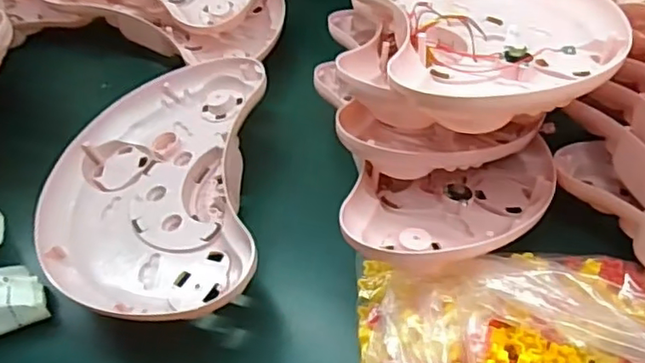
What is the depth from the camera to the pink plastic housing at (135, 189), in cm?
61.9
